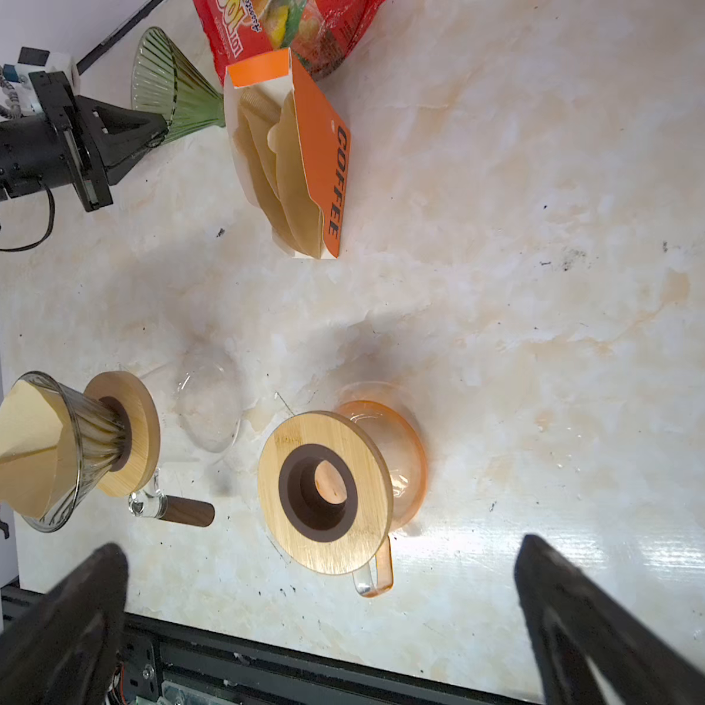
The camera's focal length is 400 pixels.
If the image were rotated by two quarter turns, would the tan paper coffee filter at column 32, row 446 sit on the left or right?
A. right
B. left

A.

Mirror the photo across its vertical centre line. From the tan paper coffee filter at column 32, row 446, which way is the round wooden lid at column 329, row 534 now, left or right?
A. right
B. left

B.

